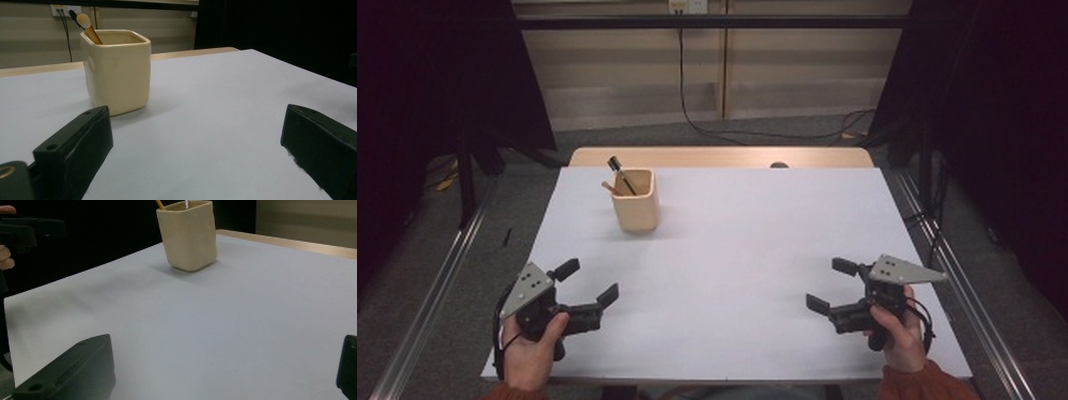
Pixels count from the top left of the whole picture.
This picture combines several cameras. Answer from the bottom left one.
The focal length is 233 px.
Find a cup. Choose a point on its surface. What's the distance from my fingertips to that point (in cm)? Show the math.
Where the fingertips would meet: pixel (222, 340), depth ≈ 11.2 cm
Cup: pixel (187, 234), depth ≈ 39.5 cm
Ahead = object depth - fingertip depth = 39.5 - 11.2 = 28.3 cm
Right of the fingertips ≈ -3.6 cm
Down from the fingertips ≈ -16.3 cm
Straight-line distance = √(ahead² + right² + down²) = √(28.3² + (-3.6)² + (-16.3)²) = 32.9 cm
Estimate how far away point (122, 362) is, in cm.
27.0
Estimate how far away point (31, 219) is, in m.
0.347
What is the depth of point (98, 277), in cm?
49.7
